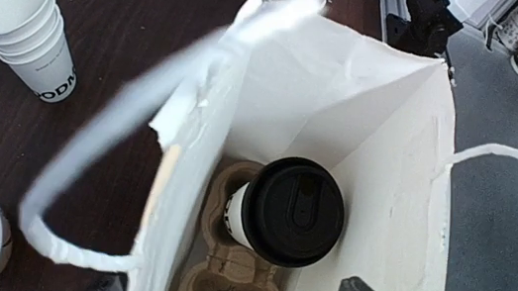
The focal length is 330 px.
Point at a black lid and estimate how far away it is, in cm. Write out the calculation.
Location: (291, 203)
Edge pixels: (290, 157), (296, 266)
Apparent span = sqrt((296 - 290)**2 + (266 - 157)**2) = 109 px
True span ~ 8.6 cm
Depth = focal length * true span / apparent span = 330 * 8.6 / 109 = 26.0 cm
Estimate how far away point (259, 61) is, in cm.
21.0
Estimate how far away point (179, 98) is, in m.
0.136
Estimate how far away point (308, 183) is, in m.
0.252
